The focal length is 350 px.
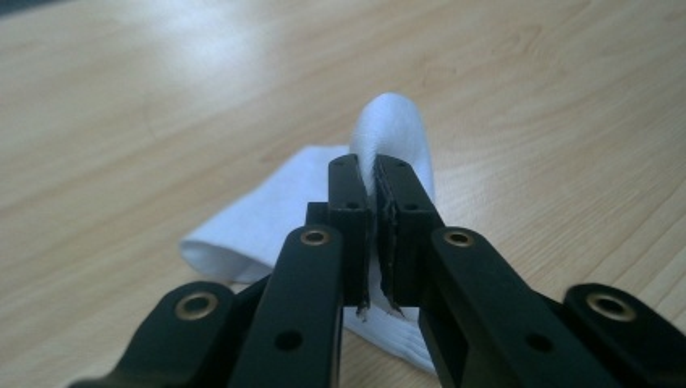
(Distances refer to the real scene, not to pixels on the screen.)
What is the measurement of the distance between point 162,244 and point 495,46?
269mm

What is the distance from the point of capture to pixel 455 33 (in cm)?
27.4

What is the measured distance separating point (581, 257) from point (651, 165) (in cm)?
9.3

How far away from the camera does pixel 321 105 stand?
0.229m

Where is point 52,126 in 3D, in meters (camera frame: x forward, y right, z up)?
(0.208, -0.174, 0.040)

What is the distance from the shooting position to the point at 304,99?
232 mm

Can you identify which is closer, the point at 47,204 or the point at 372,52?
the point at 47,204

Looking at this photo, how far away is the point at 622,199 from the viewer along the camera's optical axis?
20.9 cm

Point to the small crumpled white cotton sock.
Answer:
(267, 219)

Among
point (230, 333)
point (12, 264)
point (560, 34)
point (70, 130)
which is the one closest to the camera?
point (230, 333)

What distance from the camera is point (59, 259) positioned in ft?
0.560

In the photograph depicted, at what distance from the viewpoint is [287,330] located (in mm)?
55

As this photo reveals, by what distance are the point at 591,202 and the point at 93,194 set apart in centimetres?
28.3

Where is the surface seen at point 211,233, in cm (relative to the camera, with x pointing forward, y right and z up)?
(16.6, -6.3, -1.9)

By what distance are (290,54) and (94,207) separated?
0.518ft

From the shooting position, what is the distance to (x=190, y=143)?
209mm

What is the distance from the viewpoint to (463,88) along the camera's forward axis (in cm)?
24.5

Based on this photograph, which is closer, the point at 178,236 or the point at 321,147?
the point at 178,236
